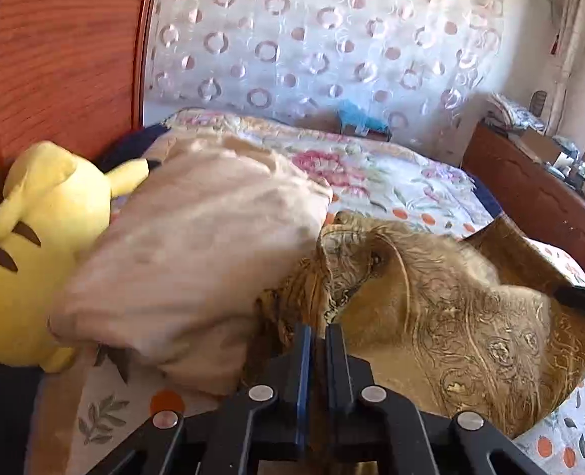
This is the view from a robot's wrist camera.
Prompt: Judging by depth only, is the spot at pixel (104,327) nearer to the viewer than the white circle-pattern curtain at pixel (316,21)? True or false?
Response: true

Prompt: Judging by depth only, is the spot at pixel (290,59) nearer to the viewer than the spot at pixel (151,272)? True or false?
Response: false

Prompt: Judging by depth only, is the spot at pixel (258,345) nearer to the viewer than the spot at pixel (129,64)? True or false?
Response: true

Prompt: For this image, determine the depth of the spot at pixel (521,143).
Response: 57.7 in

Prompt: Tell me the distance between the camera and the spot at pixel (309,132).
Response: 50.4 in

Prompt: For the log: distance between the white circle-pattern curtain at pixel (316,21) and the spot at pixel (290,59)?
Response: 11.1 in

